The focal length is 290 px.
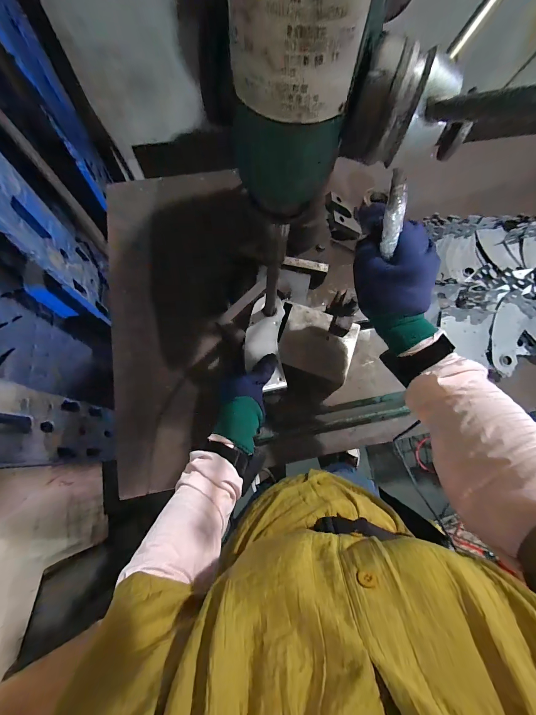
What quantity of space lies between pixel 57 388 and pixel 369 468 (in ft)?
4.032

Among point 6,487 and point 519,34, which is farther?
point 519,34

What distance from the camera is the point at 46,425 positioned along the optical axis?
1.960 ft

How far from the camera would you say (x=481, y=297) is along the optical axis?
63.1 centimetres

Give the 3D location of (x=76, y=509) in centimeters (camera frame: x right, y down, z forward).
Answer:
(-61.4, 48.9, 92.4)

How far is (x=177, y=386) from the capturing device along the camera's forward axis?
611mm

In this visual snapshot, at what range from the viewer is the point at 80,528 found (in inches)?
36.66

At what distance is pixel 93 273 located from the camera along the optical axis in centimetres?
83.5

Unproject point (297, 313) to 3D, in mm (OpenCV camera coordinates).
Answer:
(53, -79, 517)

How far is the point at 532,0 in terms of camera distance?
90.3 centimetres

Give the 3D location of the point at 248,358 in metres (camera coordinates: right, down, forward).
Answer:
(-0.033, 0.002, 0.482)

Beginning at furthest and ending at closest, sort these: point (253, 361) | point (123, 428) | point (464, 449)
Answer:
point (123, 428)
point (253, 361)
point (464, 449)

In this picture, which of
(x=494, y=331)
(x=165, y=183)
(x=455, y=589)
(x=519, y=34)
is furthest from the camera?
(x=519, y=34)

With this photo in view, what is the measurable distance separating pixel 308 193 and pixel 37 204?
685 mm

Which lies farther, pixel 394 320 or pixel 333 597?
pixel 394 320

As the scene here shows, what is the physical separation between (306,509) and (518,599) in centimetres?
20.9

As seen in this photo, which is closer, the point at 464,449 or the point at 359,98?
the point at 359,98

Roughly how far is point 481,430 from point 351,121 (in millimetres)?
297

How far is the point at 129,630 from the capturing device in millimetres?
234

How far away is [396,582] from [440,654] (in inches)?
1.59

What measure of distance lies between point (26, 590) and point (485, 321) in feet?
4.043

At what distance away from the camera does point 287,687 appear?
0.514 feet

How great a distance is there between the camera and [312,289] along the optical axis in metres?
0.610
